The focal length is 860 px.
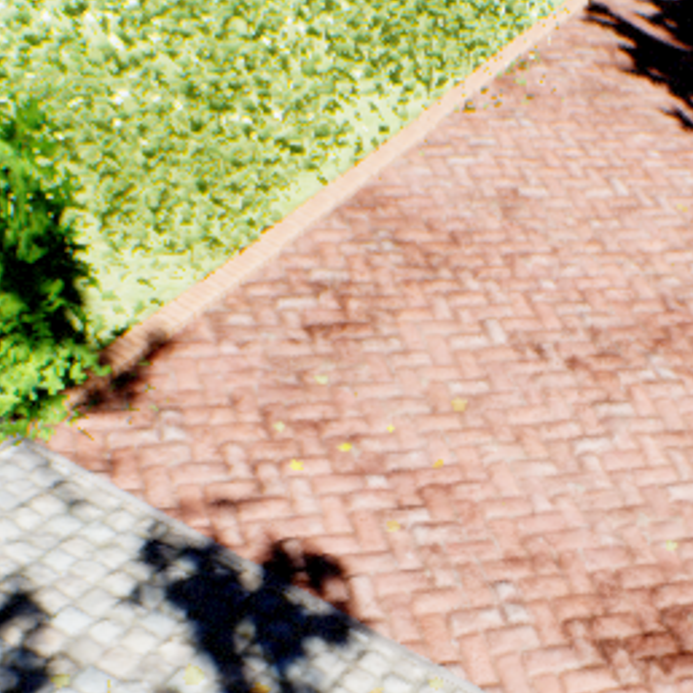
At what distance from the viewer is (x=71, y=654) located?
4532 mm

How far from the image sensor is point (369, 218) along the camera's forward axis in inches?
311

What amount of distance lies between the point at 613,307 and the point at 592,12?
5835mm

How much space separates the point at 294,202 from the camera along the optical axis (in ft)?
26.7

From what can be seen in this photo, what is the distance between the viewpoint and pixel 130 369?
6.42m

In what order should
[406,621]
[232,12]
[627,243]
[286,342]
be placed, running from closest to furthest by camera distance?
1. [406,621]
2. [286,342]
3. [627,243]
4. [232,12]

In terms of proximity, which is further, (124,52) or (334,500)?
(124,52)

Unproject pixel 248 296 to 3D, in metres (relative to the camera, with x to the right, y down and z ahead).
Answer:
(-0.67, -0.30, 7.04)

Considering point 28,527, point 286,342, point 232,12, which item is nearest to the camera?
point 28,527

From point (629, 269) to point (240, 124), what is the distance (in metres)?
3.69

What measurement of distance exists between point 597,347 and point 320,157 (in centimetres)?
317

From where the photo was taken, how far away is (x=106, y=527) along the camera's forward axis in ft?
17.4

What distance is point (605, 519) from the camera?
214 inches

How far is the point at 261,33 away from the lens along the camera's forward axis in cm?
999

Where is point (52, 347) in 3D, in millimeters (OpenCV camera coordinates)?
(-1618, 87, 5565)

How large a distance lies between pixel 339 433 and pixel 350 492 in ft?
1.71

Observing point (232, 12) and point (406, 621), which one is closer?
point (406, 621)

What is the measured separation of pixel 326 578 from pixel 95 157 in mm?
4565

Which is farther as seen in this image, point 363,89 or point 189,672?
point 363,89

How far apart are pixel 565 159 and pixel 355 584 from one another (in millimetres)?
5367

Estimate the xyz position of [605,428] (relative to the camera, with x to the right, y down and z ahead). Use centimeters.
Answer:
(188, 58, 609)

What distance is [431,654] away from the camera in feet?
15.4

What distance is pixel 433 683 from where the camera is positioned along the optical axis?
4.51 meters
